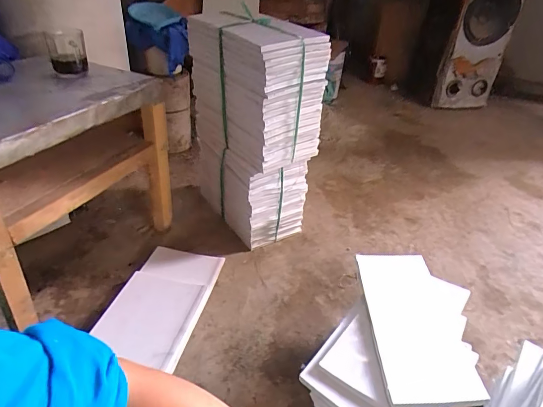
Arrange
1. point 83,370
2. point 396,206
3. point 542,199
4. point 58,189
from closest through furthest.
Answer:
point 83,370, point 58,189, point 396,206, point 542,199

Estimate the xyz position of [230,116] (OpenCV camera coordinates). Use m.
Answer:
(-0.089, -0.189, 0.816)

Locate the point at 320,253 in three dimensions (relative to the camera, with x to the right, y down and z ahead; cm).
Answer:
(12.0, 12.4, 92.0)

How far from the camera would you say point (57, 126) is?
588mm

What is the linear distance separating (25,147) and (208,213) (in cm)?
55.3

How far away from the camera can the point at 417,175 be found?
129.7 centimetres

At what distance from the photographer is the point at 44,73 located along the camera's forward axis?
737 millimetres

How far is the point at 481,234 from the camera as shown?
1032mm

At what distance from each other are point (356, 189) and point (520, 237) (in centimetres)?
46.8

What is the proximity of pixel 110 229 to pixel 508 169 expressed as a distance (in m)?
1.390

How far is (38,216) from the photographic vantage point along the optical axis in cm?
58.7

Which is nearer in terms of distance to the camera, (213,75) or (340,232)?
(213,75)

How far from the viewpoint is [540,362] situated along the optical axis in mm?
576

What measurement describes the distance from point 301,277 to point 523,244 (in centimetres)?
64.2

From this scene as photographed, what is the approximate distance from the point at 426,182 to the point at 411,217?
22.5cm

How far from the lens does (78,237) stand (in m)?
0.966

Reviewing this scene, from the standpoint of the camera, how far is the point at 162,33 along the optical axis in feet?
3.596

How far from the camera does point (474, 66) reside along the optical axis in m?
1.837

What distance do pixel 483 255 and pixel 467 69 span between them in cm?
124.8

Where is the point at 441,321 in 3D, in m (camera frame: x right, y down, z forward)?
(0.291, 0.201, 0.637)

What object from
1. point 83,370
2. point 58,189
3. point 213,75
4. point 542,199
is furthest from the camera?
point 542,199

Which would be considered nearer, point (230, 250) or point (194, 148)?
point (230, 250)
